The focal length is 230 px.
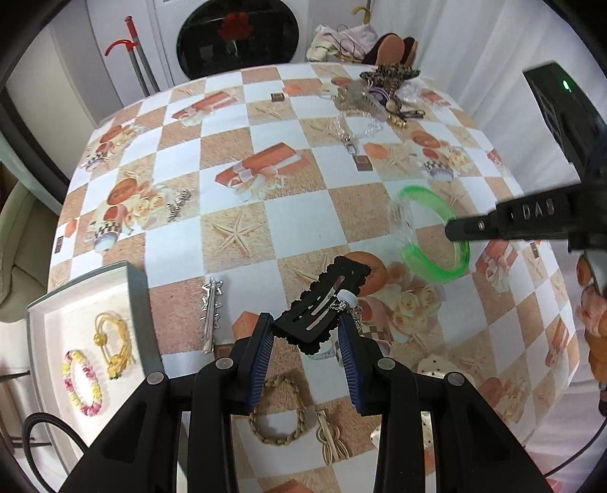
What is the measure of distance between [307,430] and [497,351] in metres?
0.218

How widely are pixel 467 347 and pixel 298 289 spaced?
182mm

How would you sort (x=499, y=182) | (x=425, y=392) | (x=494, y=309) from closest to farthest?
1. (x=425, y=392)
2. (x=494, y=309)
3. (x=499, y=182)

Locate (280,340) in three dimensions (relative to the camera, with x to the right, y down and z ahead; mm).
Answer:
(-21, 65, 180)

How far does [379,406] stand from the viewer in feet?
0.199

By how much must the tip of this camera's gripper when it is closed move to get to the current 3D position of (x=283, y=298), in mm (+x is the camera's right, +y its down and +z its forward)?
(-19, -2, 62)

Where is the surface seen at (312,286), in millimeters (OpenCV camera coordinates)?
(4, 16, 137)

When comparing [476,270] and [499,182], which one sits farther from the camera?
[499,182]

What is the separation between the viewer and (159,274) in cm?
19.2

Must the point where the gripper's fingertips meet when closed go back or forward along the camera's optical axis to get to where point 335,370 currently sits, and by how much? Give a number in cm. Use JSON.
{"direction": "forward", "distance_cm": 4.3}

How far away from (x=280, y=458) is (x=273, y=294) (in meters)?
0.146

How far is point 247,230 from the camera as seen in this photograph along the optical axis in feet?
0.700

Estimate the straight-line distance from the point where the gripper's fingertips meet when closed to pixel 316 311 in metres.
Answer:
0.010

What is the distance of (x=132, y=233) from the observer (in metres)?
0.204

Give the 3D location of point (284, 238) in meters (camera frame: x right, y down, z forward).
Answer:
(-0.020, -0.019, 0.213)

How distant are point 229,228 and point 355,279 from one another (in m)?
0.135

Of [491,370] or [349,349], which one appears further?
[491,370]

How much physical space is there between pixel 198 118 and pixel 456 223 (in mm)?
348

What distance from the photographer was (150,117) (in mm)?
272

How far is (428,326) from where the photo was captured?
0.624 ft

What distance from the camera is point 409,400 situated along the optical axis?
0.180ft

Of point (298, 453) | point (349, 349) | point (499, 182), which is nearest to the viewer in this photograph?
point (349, 349)

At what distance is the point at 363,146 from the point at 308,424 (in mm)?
307

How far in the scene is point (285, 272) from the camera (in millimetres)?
202

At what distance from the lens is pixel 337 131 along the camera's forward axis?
0.272 meters

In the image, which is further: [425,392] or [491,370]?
[491,370]

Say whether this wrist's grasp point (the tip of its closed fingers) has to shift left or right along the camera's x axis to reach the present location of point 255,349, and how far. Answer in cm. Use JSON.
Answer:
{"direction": "left", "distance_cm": 1.9}
